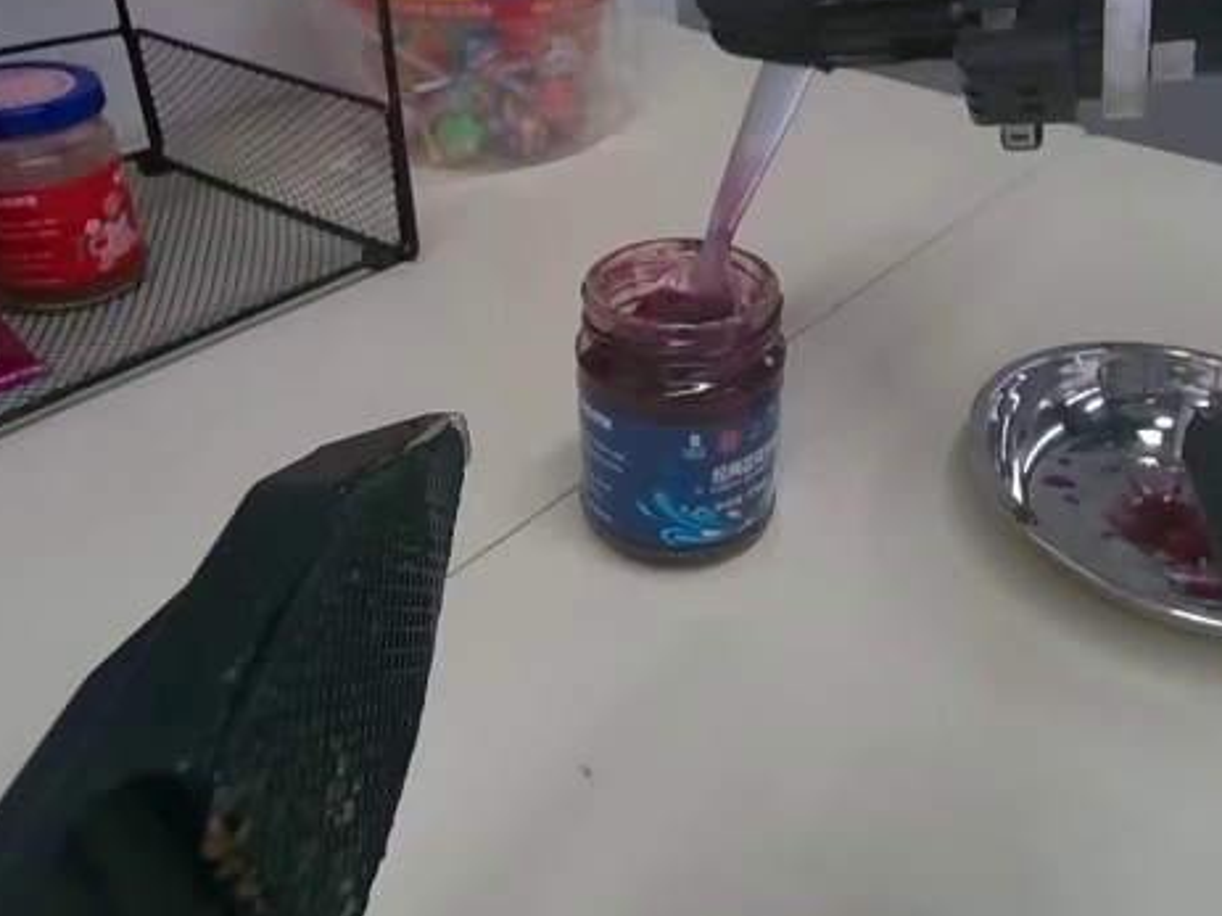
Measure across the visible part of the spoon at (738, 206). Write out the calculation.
Physical size ≈ 6.7 cm
Endpoints: (706, 304), (786, 67)
Apparent size = √((786 - 706)² + (304 - 67)²) = 250 px
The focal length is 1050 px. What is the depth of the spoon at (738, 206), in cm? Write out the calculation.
Depth = focal length × physical size / apparent size = 1050 × 6.7 / 250 = 28.1 cm
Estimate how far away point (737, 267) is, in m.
0.284
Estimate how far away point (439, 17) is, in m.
0.500
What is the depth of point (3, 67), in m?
0.388
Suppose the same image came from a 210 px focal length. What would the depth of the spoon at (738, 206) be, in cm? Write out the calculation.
Depth = focal length × physical size / apparent size = 210 × 6.7 / 250 = 5.6 cm
